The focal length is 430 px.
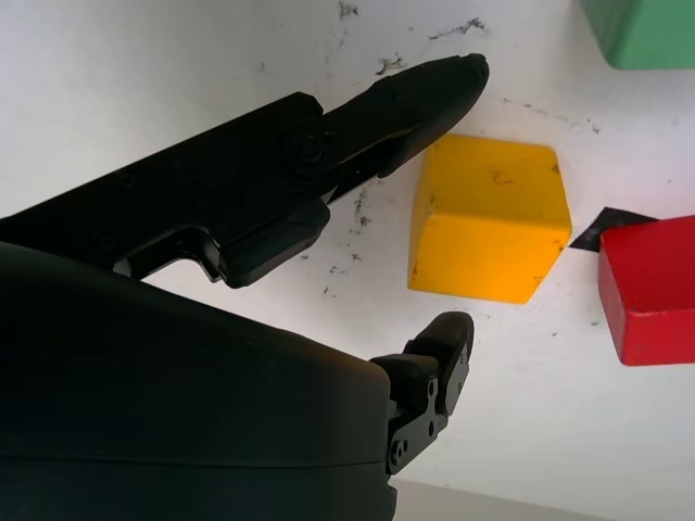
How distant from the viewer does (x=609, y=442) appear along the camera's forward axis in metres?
0.409

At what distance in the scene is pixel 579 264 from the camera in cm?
22.1

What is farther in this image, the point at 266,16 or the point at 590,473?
the point at 590,473

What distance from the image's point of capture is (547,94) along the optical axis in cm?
15.3

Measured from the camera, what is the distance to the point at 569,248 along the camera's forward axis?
21.3cm

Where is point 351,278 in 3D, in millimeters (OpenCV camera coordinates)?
(-3, 10, 258)

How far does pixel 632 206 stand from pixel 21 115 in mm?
274

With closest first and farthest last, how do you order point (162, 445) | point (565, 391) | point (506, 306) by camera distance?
point (162, 445) < point (506, 306) < point (565, 391)

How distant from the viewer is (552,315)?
0.261 m

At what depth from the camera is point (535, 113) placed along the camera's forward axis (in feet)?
0.523

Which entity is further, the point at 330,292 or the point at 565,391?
the point at 565,391

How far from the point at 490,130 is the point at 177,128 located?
0.424ft

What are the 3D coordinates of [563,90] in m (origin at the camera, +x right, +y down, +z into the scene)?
(0.074, -0.061, 0.151)

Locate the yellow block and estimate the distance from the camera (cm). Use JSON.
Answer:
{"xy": [490, 217], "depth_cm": 14.2}

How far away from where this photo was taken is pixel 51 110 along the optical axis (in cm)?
18.3

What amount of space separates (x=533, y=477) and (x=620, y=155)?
49.4cm

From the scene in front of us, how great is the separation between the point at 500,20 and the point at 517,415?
348mm

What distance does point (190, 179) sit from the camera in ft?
0.257
